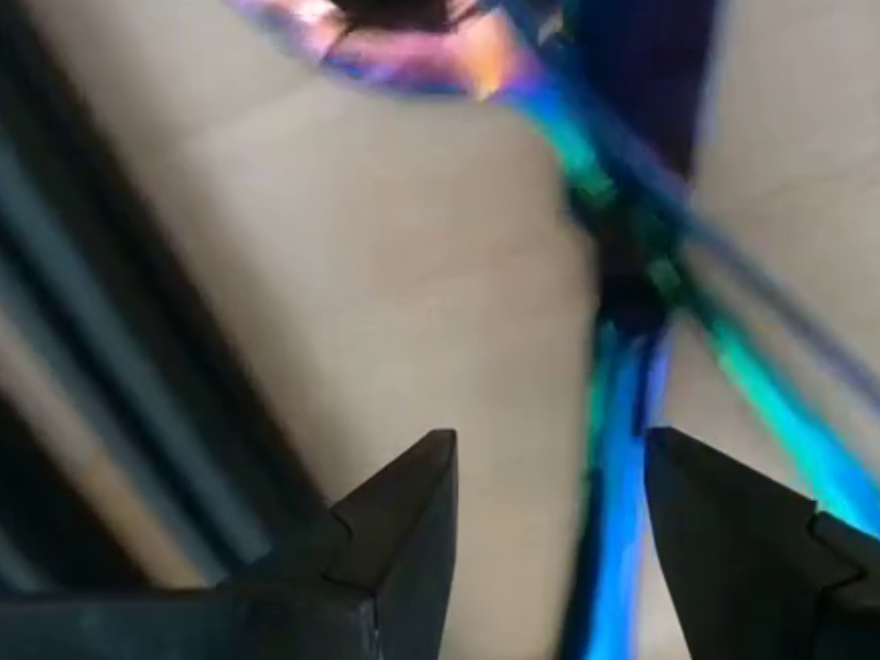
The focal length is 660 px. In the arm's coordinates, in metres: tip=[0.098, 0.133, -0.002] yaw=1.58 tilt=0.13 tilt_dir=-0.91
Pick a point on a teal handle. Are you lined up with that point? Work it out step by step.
Teal handle: at (612, 487)
Where the gripper would land: (557, 422)
Error right in the picture: about 0.011 m
Error up in the picture: about -0.013 m
Picture right, in the arm's axes = (cos(yaw), sin(yaw)) = (cos(1.58), sin(1.58)) = (-0.009, 1.000)
Picture up, in the arm's axes = (-sin(yaw), cos(yaw)) = (-1.000, -0.009)
Move = error right * picture right + error up * picture up = 0.011 * (-0.009, 1.000) + (-0.013) * (-1.000, -0.009) = (0.013, 0.011) m
Target = tip + move = (0.098, 0.133) + (0.013, 0.011) = (0.111, 0.144) m
Length of the move = sqrt(0.013^2 + 0.011^2) = 0.017 m
Lined up (within 0.02 m)? 0.017 < 0.02, so yes
